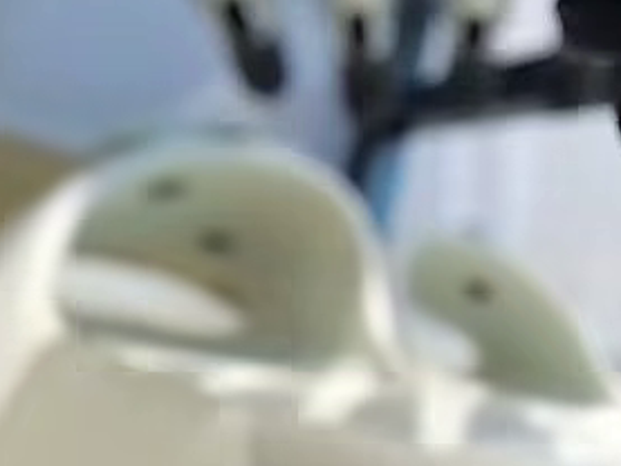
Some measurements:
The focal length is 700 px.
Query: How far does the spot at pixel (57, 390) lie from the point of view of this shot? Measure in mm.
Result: The spot at pixel (57, 390) sits 111 mm from the camera.
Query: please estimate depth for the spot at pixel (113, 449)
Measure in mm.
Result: The spot at pixel (113, 449) lies at roughly 100 mm from the camera.
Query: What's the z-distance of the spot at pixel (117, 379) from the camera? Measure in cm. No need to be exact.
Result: The camera sees the spot at pixel (117, 379) at a depth of 10 cm.
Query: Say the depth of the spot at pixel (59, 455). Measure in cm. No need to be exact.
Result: The distance from the camera to the spot at pixel (59, 455) is 11 cm.
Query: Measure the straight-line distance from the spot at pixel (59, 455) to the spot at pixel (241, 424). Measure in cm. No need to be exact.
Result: Straight-line distance, the spot at pixel (59, 455) to the spot at pixel (241, 424): 3 cm.
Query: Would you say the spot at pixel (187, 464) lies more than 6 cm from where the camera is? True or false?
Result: True.
